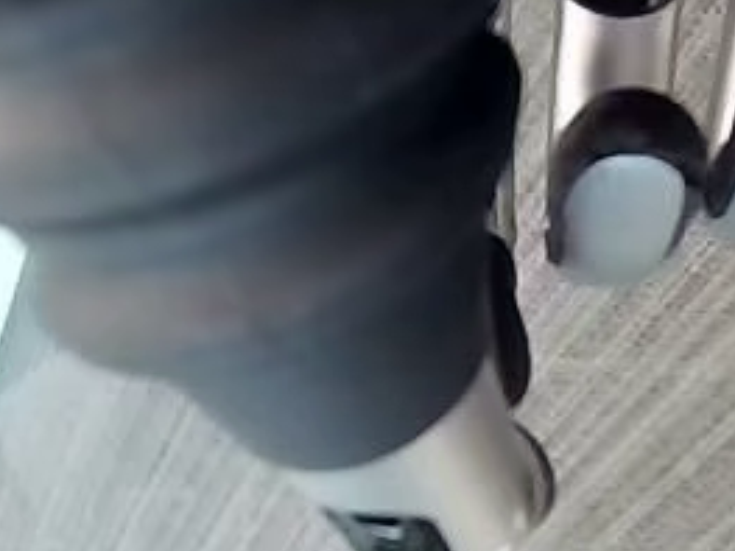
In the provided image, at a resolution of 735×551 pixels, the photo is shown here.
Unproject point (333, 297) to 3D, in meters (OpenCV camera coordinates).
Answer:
(-0.003, 0.002, 0.072)

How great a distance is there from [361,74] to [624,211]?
0.055 meters

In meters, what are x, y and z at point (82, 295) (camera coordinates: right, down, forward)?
(-0.023, 0.002, 0.070)

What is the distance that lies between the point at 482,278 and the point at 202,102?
0.035 m

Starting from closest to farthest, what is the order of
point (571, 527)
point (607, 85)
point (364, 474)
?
point (364, 474) → point (607, 85) → point (571, 527)

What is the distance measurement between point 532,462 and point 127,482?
4.491 ft

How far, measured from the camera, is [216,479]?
120.3 cm

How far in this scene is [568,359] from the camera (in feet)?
2.520

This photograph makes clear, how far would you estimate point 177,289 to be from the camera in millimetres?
69

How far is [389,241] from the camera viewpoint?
0.071m

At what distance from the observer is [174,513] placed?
51.14 inches

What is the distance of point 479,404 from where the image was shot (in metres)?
0.087

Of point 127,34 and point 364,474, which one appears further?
point 364,474

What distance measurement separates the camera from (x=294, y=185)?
0.212ft

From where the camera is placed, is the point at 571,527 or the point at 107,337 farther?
the point at 571,527

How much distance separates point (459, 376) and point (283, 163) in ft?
0.103

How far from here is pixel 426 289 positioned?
0.249ft

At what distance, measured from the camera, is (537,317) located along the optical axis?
0.781 m

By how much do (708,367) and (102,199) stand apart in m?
0.690

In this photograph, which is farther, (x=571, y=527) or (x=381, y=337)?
(x=571, y=527)

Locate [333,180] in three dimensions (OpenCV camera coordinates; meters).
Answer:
(-0.002, -0.007, 0.066)

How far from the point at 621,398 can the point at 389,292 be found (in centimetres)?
71.1

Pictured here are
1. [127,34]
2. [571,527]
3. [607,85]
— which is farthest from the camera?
[571,527]
